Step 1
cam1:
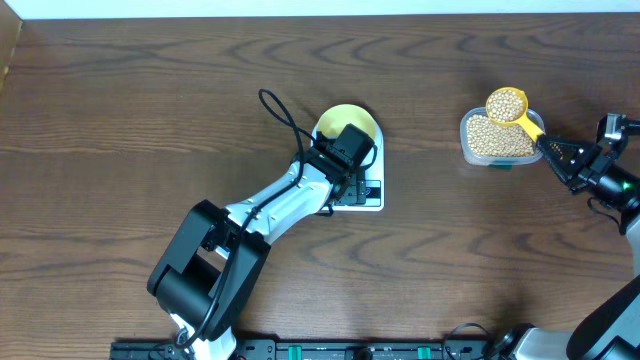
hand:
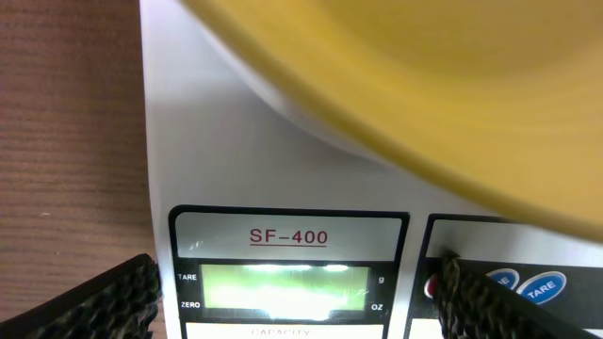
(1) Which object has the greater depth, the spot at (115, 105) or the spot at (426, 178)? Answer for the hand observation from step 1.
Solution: the spot at (115, 105)
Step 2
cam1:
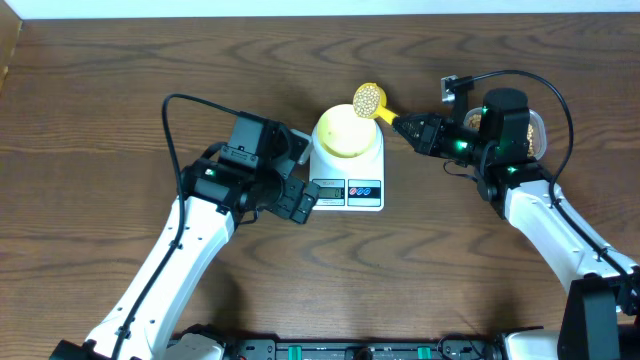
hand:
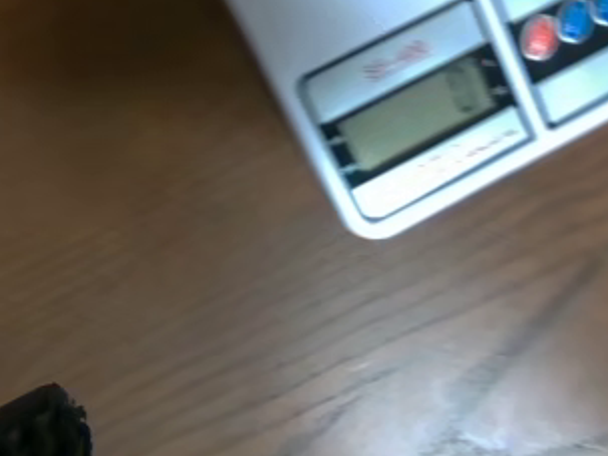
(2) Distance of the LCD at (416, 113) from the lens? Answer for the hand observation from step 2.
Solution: 8.6 inches
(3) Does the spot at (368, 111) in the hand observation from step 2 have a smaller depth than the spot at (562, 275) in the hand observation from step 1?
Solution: no
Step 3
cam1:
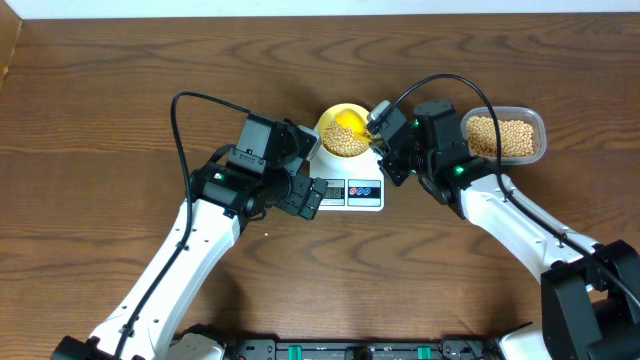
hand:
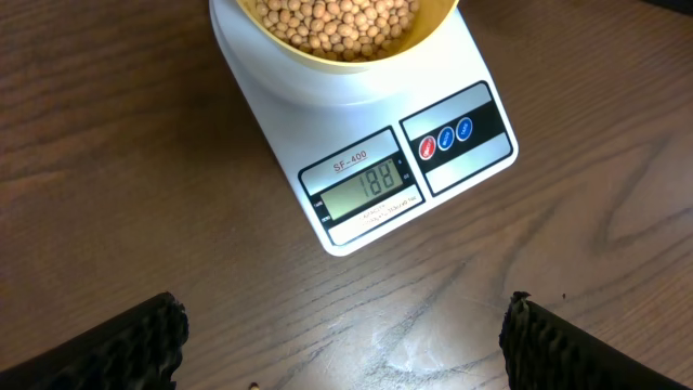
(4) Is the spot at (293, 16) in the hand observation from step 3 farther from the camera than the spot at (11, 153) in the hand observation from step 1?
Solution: yes
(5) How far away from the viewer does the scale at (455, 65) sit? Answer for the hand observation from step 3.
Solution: 9.1 inches
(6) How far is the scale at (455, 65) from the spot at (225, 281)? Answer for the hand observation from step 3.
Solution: 8.2 inches
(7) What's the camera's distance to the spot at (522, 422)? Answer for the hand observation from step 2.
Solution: 9.7 inches
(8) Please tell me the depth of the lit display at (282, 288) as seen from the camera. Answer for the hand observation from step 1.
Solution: 3.7 inches
